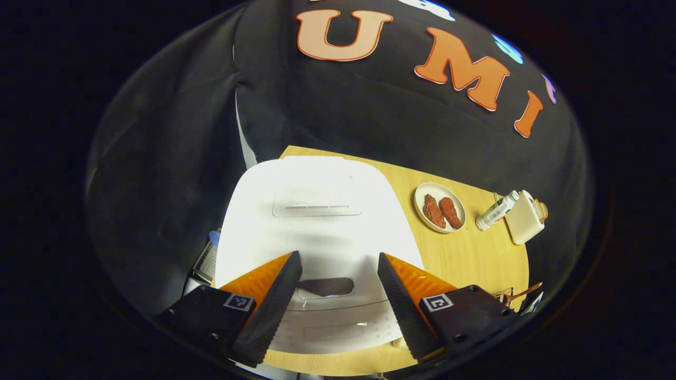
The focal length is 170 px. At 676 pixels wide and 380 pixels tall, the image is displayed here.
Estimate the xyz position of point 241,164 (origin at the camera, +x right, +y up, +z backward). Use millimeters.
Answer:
(-541, 172, -822)

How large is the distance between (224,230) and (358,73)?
59.6cm

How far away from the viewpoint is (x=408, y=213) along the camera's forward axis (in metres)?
0.43

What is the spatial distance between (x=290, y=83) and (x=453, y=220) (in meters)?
0.79

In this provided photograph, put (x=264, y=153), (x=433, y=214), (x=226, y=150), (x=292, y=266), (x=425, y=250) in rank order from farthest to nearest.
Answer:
1. (x=264, y=153)
2. (x=226, y=150)
3. (x=433, y=214)
4. (x=425, y=250)
5. (x=292, y=266)

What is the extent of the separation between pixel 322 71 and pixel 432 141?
1.635 feet

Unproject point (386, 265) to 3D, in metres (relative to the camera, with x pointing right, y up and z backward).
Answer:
(0.041, -0.072, -0.127)

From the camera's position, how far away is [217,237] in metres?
0.70

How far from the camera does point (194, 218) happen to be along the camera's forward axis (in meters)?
0.56

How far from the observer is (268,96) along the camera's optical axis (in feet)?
1.88

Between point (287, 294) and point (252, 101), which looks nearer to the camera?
point (287, 294)

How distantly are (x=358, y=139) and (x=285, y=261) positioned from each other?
607 millimetres

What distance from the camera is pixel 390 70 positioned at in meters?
0.39

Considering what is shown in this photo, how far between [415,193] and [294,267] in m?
0.43

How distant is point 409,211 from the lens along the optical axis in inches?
17.27

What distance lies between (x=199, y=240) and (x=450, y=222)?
112.1 centimetres

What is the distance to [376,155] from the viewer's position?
0.68 meters

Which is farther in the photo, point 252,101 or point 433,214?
point 252,101

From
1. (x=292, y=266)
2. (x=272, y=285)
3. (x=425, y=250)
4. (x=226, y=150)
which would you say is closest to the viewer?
(x=272, y=285)

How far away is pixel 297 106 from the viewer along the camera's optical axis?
0.59 meters

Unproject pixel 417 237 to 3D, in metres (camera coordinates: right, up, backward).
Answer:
(0.201, -0.132, -0.381)

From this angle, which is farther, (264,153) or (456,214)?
(264,153)

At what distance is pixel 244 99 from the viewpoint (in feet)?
1.85
